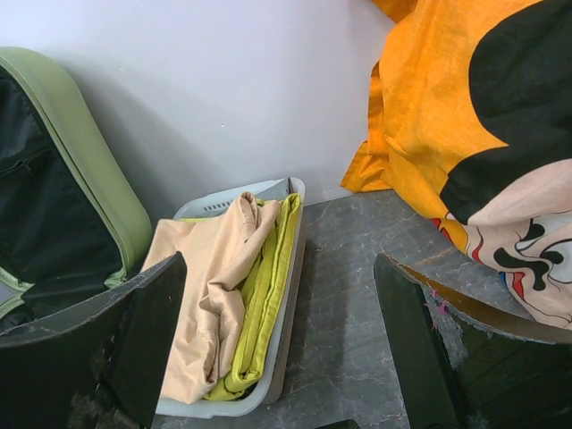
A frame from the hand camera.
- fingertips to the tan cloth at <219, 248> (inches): 13.3
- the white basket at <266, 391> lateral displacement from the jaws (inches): 0.6 to the left
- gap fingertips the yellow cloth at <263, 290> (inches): 10.8
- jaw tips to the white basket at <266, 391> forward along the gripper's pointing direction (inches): 0.5
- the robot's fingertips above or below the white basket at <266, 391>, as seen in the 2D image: above
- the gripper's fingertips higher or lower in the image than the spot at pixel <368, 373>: higher
